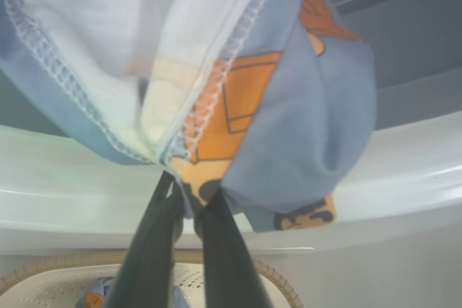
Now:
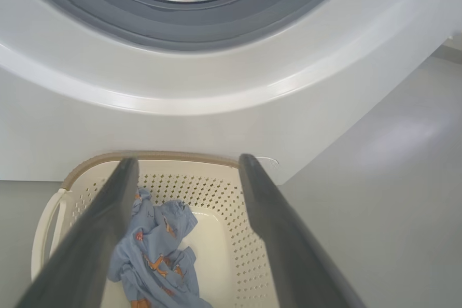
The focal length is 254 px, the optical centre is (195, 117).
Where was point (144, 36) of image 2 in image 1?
moved
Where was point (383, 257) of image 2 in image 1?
out of view
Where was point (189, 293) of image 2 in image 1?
out of view
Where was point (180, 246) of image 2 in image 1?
out of view
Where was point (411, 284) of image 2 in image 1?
out of view
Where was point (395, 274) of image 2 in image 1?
out of view
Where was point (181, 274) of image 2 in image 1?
out of view
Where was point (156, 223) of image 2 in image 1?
out of view
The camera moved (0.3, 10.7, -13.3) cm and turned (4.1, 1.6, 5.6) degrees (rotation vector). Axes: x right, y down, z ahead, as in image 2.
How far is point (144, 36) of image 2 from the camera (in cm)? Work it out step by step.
In image 1: it moved, so can't triangulate
Depth ≈ 23.2 cm
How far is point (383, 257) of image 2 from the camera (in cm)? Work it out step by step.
In image 1: out of view, so can't triangulate
Depth ≈ 45.2 cm
